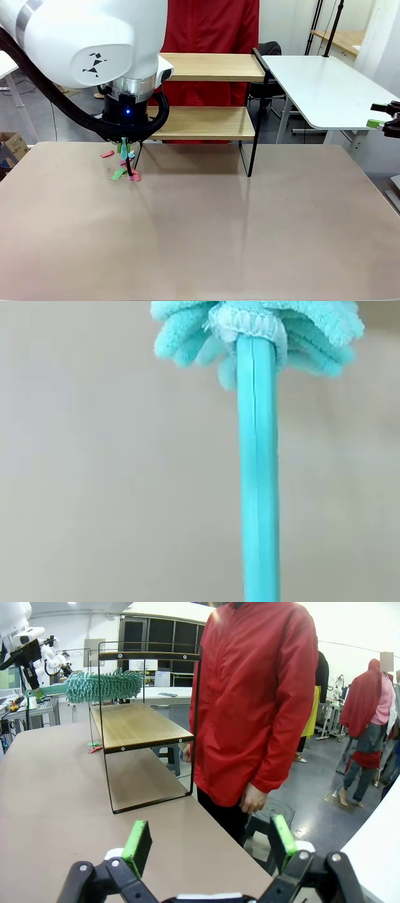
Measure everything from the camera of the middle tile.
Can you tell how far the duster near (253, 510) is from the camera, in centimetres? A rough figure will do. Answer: 12 centimetres
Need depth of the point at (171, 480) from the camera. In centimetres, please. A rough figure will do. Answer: 41 centimetres
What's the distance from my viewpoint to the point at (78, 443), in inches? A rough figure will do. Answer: 18 inches
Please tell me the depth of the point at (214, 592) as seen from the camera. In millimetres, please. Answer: 392 millimetres
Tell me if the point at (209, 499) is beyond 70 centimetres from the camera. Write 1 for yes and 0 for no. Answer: 0
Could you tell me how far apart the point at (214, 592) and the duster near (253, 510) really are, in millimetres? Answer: 296 millimetres
